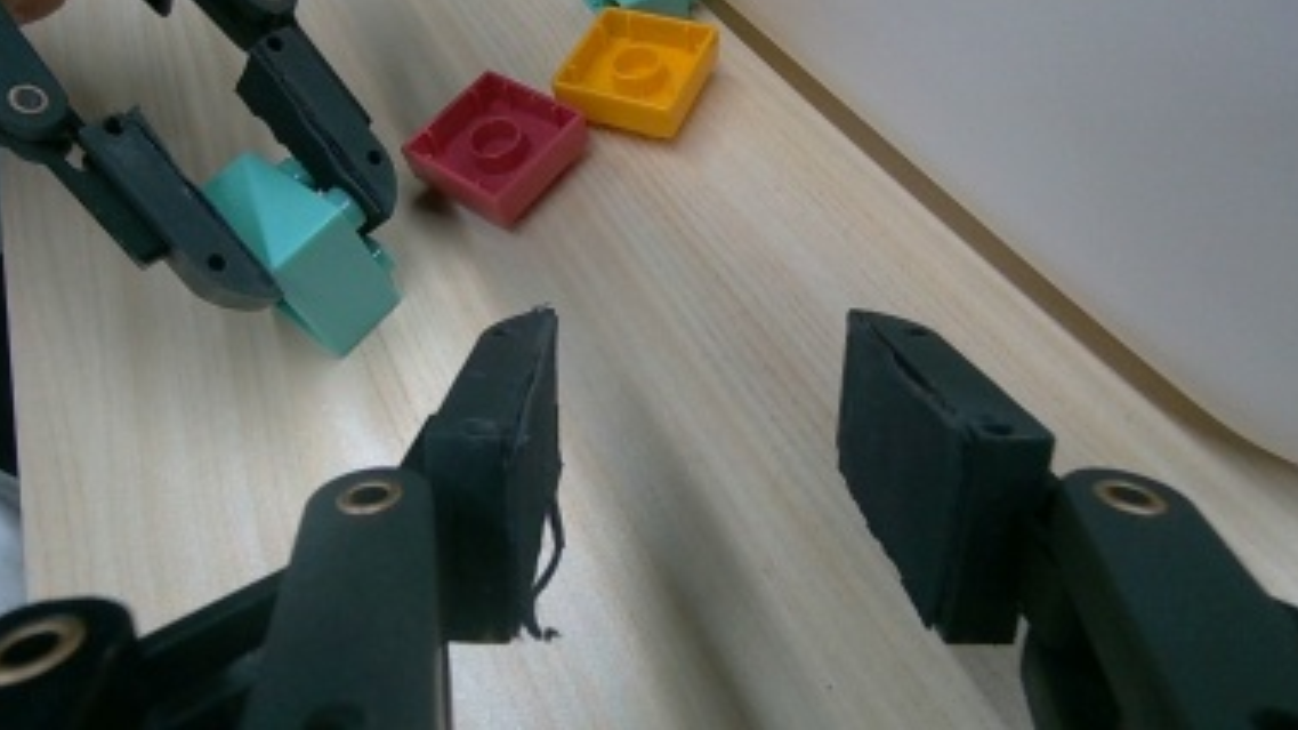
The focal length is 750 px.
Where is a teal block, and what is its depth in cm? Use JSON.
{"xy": [296, 224], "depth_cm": 14.2}
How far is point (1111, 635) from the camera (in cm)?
5.0
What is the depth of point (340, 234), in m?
0.146
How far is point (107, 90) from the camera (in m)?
0.223
